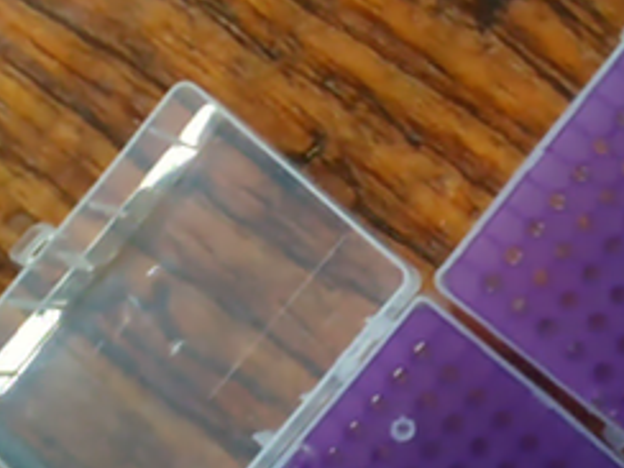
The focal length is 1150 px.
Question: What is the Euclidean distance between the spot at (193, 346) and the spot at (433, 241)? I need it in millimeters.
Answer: 77mm

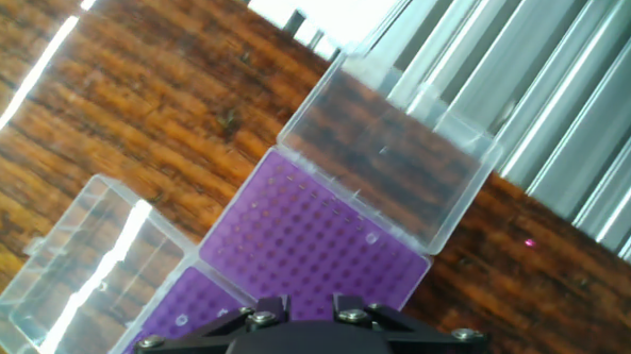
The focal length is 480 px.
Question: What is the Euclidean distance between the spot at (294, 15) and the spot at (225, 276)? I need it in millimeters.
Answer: 186mm

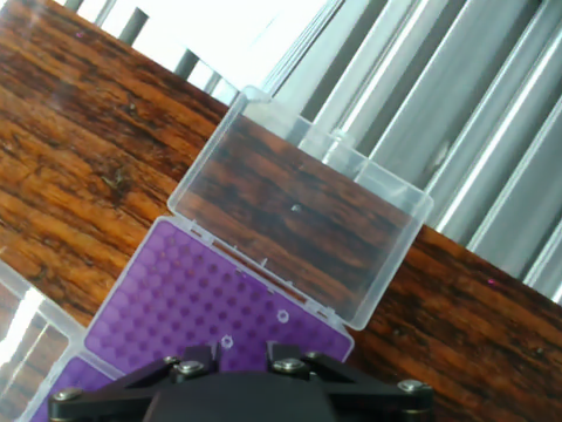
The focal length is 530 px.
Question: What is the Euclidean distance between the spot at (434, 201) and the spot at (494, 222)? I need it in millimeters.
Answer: 37mm

